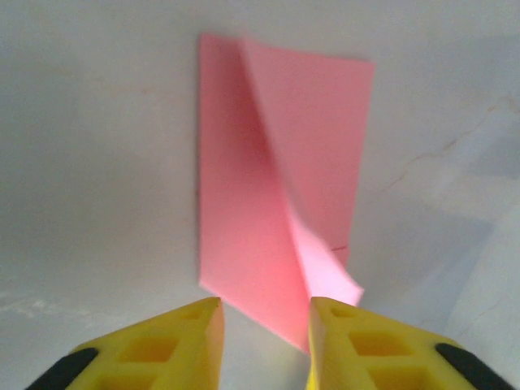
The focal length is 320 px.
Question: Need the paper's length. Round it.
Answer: 14 cm

